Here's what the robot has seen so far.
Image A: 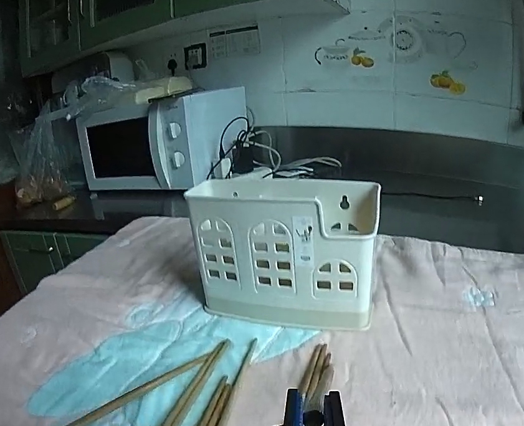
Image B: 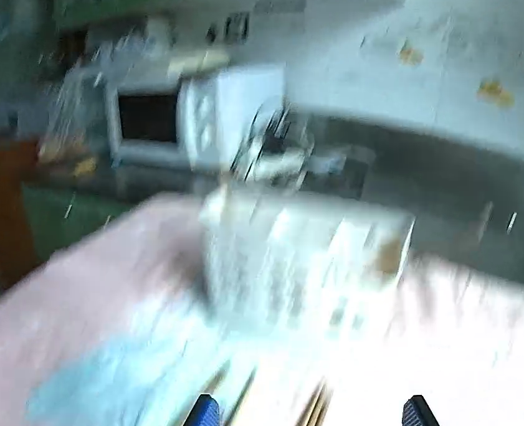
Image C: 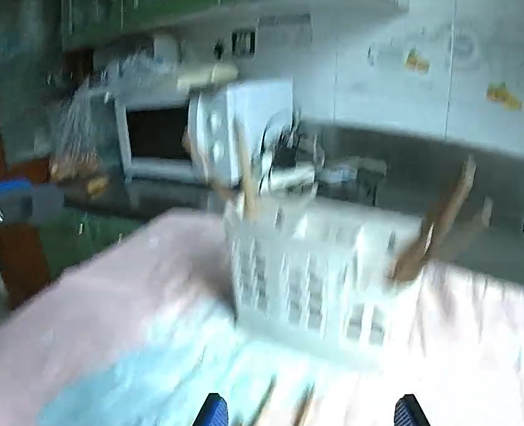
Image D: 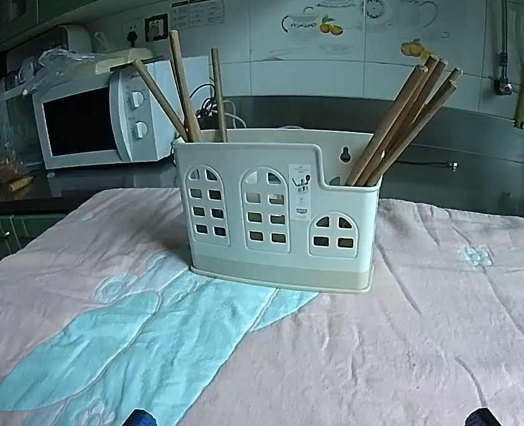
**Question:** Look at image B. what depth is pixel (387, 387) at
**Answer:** approx. 335 mm

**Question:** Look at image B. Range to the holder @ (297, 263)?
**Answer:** approx. 336 mm

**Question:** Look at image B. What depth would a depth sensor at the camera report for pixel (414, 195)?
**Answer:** approx. 848 mm

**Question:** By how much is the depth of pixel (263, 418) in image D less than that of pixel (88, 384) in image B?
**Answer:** 115 mm

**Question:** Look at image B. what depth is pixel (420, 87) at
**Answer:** approx. 953 mm

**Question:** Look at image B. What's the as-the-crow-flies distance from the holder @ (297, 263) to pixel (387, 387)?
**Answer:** approx. 155 mm

